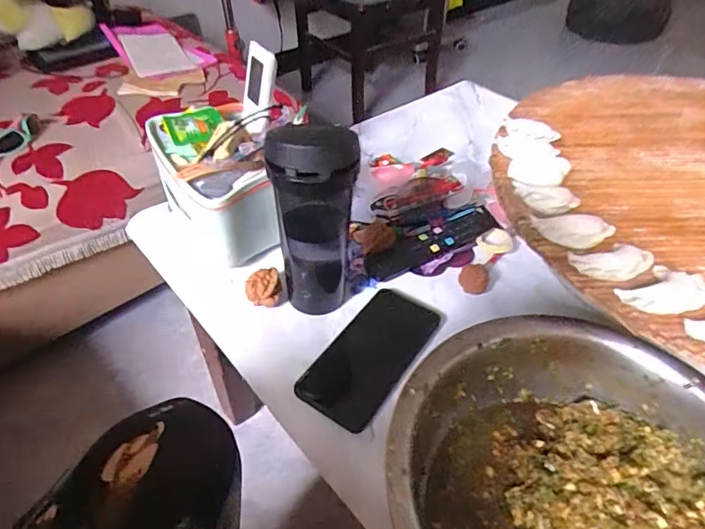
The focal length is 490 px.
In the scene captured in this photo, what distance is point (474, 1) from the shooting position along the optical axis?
8.170ft

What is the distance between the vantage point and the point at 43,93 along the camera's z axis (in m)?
1.14

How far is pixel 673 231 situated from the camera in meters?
0.43

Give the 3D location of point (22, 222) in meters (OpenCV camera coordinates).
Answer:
(-0.589, -0.075, 0.874)

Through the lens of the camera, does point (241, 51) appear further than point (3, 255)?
Yes

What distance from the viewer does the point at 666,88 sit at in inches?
24.91

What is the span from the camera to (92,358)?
109.3 centimetres

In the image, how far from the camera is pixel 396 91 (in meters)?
2.30

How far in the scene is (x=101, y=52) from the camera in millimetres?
1278

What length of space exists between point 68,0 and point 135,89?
46.1 centimetres

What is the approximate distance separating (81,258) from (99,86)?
419mm

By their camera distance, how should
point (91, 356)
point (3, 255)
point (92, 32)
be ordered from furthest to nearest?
1. point (92, 32)
2. point (91, 356)
3. point (3, 255)

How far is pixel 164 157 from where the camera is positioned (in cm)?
54.5

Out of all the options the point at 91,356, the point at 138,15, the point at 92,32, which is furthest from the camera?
the point at 138,15

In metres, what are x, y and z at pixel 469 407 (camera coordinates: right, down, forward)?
(0.103, 0.126, 0.431)

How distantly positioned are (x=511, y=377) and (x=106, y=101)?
1.02m

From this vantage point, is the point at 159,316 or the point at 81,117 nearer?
the point at 81,117

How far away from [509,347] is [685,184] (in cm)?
24.5

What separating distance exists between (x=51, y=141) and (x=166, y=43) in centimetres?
49.8

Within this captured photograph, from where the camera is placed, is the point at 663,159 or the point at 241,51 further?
the point at 241,51

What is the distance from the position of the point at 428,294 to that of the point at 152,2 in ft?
5.60

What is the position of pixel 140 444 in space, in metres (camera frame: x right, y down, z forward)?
(-0.161, 0.137, 0.372)

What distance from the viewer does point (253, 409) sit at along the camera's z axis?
104.9 centimetres
